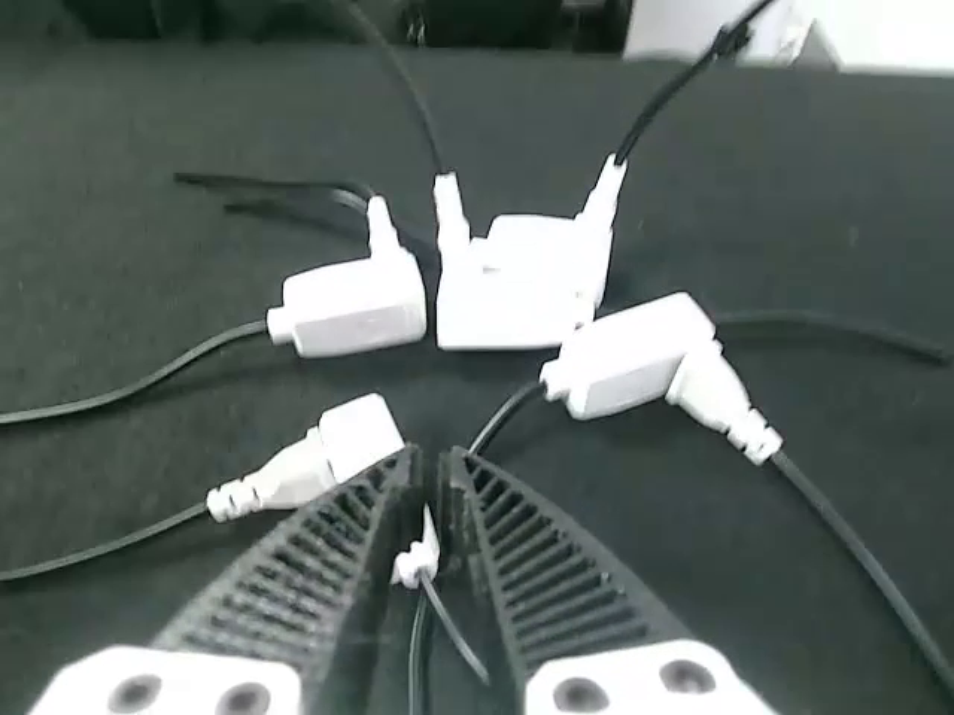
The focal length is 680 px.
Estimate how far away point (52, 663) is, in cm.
18.3
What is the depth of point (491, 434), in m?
0.217
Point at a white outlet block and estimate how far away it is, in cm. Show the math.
Pixel: (515, 285)
Opposite edges: (440, 255), (610, 251)
Apparent span = sqrt((610 - 440)^2 + (255 - 251)^2) = 170 px
Physical span ≈ 6.1 cm
Distance = focal length * physical span / apparent span = 680 * 6.1 / 170 = 24.4 cm
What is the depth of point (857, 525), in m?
0.196
